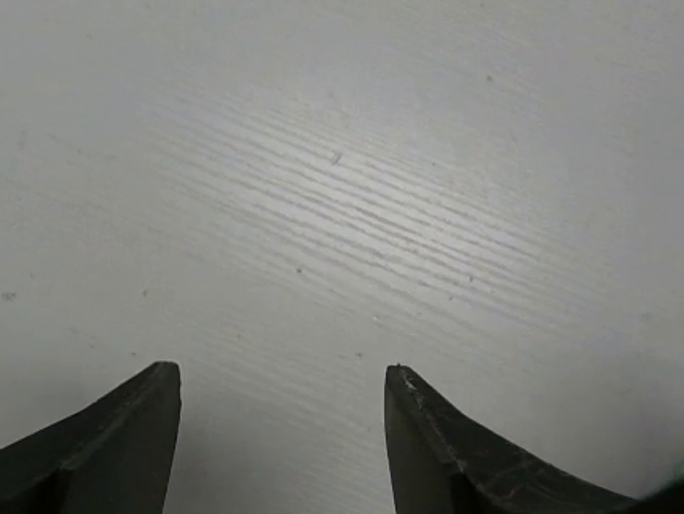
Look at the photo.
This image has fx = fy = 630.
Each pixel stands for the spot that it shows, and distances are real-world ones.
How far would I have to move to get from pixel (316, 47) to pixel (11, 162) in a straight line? Just about 13.2 centimetres.
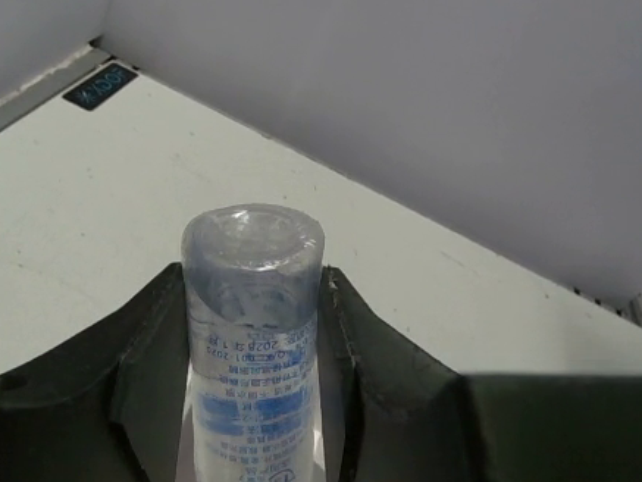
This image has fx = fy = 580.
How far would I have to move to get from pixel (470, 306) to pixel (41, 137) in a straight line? Just about 43.8 centimetres.
